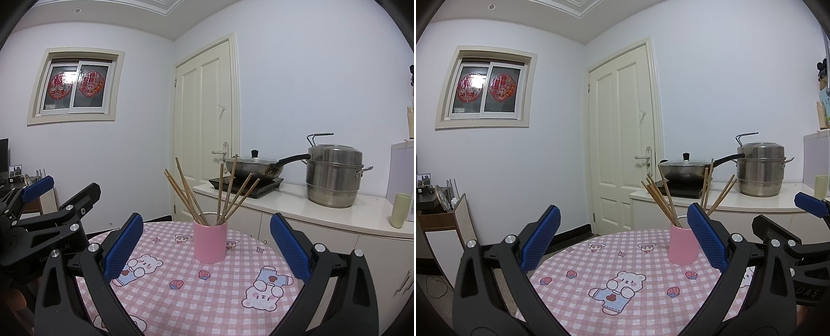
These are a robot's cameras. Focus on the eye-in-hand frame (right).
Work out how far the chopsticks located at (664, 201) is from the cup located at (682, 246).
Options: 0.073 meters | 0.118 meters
0.118 meters
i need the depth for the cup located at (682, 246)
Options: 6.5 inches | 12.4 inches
12.4 inches
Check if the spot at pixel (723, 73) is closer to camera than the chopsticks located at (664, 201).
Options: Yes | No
No
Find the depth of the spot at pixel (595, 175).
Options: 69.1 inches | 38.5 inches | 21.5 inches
69.1 inches
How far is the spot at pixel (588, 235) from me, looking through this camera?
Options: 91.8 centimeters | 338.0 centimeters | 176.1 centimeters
176.1 centimeters
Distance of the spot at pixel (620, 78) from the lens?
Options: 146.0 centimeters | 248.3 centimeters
146.0 centimeters
